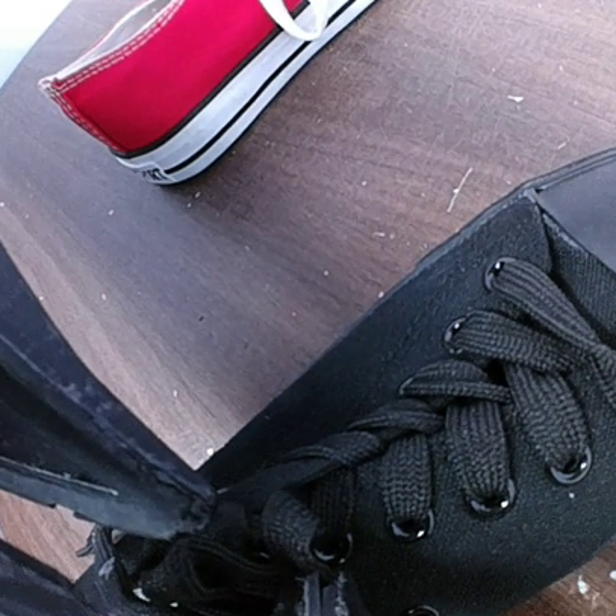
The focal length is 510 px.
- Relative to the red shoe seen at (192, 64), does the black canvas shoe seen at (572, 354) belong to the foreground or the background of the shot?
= the foreground
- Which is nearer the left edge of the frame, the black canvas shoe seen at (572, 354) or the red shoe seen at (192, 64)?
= the red shoe
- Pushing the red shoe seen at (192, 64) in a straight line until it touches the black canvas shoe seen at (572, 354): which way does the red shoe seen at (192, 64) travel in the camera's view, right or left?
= right
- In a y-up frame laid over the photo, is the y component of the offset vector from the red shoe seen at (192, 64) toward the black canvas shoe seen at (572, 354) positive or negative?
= negative
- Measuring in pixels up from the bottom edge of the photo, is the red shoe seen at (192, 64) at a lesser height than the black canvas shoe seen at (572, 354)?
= no
